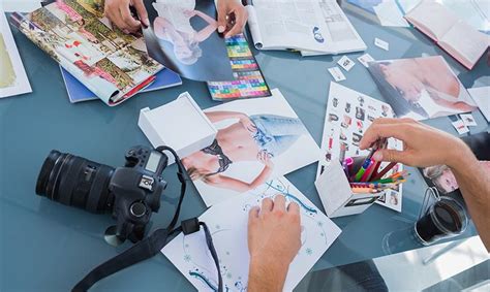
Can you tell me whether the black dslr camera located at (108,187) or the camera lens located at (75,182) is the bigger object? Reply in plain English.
The black dslr camera, in real size.
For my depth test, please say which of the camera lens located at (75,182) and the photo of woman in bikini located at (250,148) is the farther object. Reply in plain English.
The photo of woman in bikini, I'd say.
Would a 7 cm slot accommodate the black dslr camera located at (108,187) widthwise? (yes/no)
no
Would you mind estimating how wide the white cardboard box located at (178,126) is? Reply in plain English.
I'd put it at 12.5 cm.
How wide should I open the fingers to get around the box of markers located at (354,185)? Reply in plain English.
About 9.5 cm, judging by the image.
